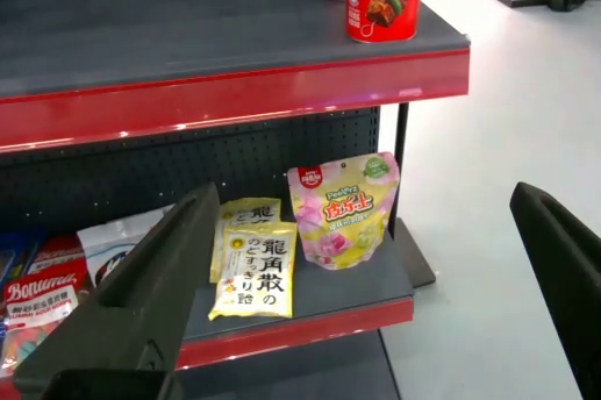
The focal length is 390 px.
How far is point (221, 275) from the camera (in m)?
0.641
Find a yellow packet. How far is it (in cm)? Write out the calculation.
Location: (256, 284)
Endpoints: (221, 269), (292, 273)
Span in the image = sqrt((292 - 221)^2 + (273 - 269)^2) = 71 px
Actual span ≈ 11.9 cm
Distance = focal length * actual span / span in the image = 390 * 11.9 / 71 = 65.4 cm
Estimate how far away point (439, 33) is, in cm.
34.4
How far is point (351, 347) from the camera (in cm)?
96.1
